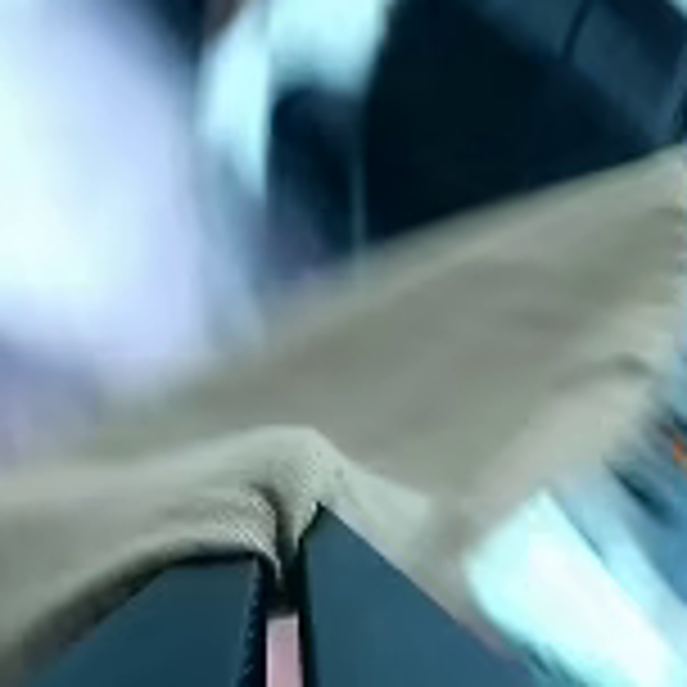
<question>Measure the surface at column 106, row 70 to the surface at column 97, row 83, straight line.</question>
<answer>Roughly 0.042 m in a straight line.</answer>
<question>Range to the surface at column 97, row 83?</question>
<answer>1.230 m.</answer>
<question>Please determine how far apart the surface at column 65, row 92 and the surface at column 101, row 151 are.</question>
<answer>Just about 0.095 m.</answer>
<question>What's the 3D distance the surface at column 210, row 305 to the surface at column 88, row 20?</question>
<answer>0.485 m or so.</answer>
